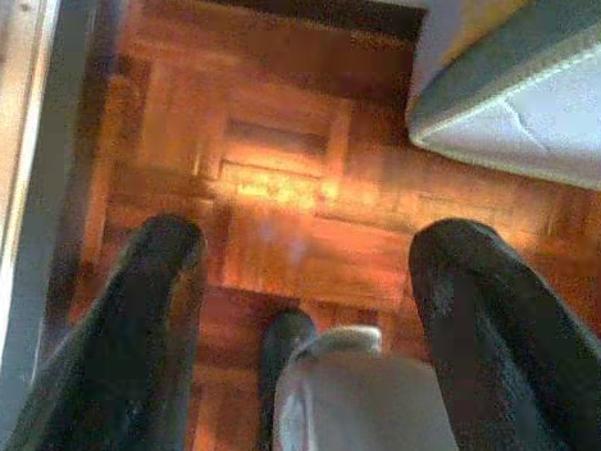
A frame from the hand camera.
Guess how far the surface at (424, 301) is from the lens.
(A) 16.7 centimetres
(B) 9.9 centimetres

(B)

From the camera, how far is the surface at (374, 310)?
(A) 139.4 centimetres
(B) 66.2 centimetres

(B)

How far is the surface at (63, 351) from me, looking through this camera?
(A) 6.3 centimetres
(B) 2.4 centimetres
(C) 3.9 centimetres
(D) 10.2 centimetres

(A)

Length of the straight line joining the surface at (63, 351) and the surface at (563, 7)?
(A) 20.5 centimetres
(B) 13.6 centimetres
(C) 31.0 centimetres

(C)

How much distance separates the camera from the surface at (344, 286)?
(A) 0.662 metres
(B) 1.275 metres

(A)

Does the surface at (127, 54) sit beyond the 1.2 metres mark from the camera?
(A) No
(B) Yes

(A)

